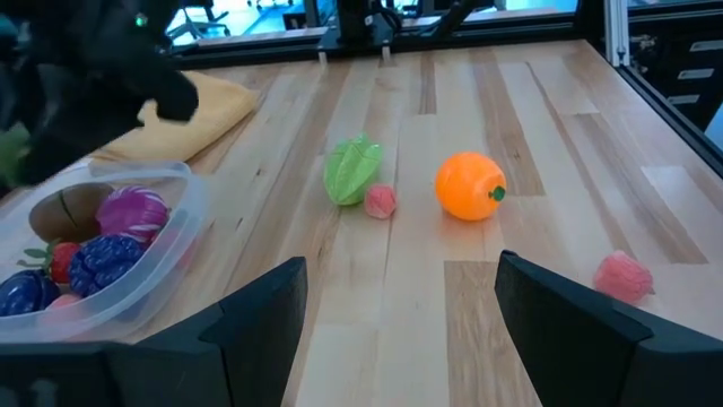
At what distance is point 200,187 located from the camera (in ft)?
1.053

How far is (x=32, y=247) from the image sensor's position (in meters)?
0.349

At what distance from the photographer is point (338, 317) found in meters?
0.257

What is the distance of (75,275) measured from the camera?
25.0cm

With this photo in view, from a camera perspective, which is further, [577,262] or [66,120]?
[577,262]

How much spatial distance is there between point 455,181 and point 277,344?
0.232 metres

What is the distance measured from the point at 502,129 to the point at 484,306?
236 millimetres

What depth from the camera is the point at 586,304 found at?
2.80 inches

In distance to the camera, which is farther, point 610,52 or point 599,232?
point 610,52

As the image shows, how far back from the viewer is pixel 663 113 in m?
0.398

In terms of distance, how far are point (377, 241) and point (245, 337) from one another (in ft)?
0.797

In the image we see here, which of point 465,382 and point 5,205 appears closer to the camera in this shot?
point 465,382

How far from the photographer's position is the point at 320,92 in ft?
1.788

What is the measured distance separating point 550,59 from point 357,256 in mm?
452

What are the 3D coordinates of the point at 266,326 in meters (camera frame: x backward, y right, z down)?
(-0.075, -0.020, 0.024)

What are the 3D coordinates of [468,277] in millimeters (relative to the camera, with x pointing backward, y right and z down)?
(-269, 76, 51)

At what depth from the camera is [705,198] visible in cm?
30.0

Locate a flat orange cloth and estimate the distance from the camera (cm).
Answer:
[220,112], 47.5 cm
